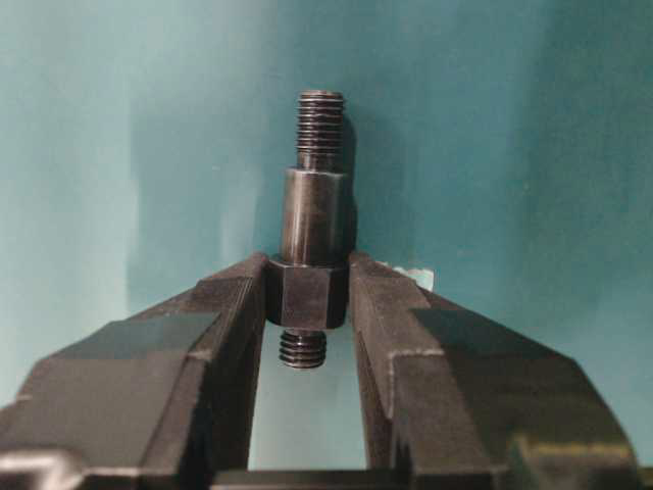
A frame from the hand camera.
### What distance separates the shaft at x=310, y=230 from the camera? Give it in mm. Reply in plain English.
I'd estimate 153 mm.

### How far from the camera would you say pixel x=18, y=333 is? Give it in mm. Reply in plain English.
That's 157 mm.

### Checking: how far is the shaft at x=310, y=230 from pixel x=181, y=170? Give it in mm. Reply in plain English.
I'd say 32 mm.

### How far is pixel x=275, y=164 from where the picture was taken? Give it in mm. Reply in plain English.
Around 147 mm.

